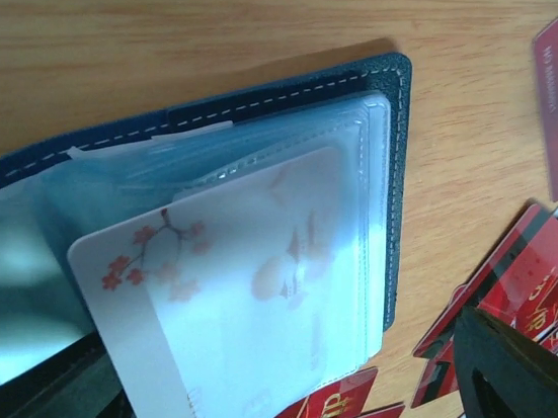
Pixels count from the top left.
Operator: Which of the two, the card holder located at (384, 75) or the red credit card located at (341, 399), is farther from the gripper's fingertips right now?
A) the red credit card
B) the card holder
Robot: A)
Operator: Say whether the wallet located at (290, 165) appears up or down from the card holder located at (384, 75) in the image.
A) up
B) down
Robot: B)
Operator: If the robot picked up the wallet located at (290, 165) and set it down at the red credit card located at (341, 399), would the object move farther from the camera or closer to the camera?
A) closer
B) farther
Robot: B)
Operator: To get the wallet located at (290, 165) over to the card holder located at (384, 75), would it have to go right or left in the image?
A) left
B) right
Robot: B)
